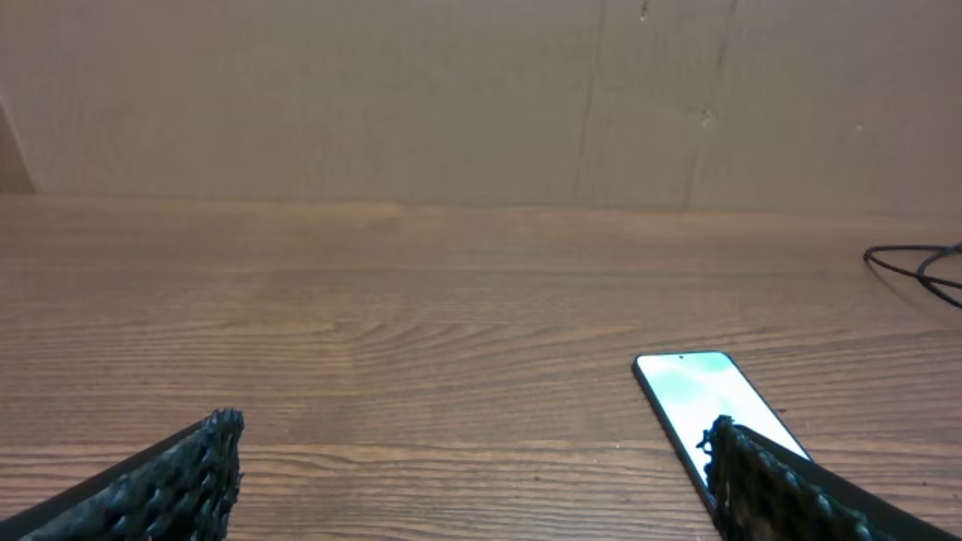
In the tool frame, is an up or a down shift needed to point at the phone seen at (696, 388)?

down

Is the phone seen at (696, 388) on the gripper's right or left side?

right

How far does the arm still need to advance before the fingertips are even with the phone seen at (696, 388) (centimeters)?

about 19.7 centimeters

